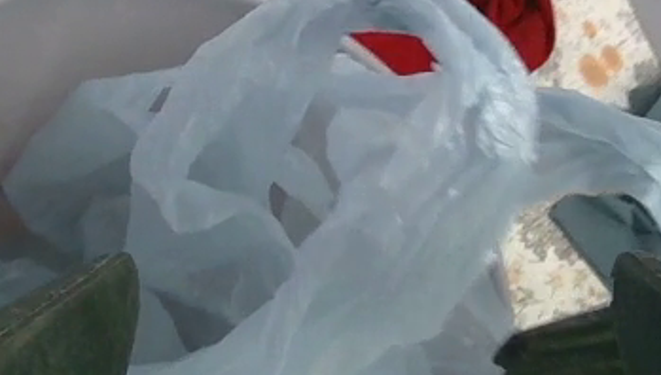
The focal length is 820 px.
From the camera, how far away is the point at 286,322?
19.5cm

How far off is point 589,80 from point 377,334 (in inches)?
26.98

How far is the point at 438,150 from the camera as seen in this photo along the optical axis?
164mm

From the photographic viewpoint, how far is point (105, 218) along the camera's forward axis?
349 millimetres

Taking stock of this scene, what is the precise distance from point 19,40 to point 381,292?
0.175 meters

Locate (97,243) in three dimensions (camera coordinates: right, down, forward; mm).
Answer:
(-99, 24, 358)

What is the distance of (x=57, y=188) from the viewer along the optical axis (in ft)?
1.145

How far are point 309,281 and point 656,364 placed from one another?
8.5 cm

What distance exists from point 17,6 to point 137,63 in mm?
61

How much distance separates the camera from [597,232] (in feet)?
2.372

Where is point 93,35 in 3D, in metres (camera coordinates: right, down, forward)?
(-0.088, -0.057, 0.309)

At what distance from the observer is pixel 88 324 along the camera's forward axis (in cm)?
12.7

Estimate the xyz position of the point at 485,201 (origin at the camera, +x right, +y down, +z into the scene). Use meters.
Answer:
(0.032, 0.003, 0.164)

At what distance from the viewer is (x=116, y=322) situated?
0.139 m

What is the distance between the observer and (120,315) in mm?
141

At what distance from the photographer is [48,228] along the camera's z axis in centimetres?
36.5
